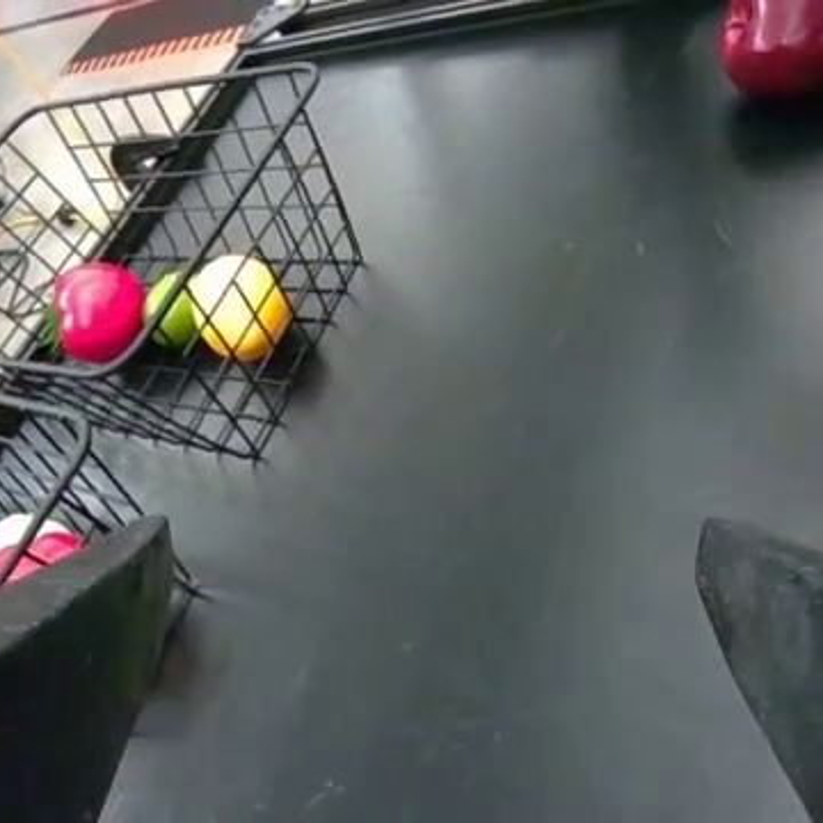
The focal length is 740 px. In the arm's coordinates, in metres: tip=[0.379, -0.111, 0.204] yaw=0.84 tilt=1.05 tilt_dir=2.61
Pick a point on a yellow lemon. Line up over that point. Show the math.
Yellow lemon: pixel (241, 309)
Spot straight below the gripper: (598, 808)
Gap right in the picture ~ -0.152 m
Gap up in the picture ~ 0.267 m
Picture right, in the arm's axes = (cos(yaw), sin(yaw)) = (cos(0.84), sin(0.84)) = (0.667, 0.745)
Picture up, in the arm's axes = (-sin(yaw), cos(yaw)) = (-0.745, 0.667)
Move = gap right * picture right + gap up * picture up = -0.152 * (0.667, 0.745) + 0.267 * (-0.745, 0.667) = (-0.300, 0.065) m
Goal = tip + move = (0.379, -0.111) + (-0.300, 0.065) = (0.079, -0.046) m
Distance to move = sqrt((-0.300)**2 + 0.065**2) = 0.307 m
Lined up before moving (within 0.02 m)? 0.307 >= 0.02, so no
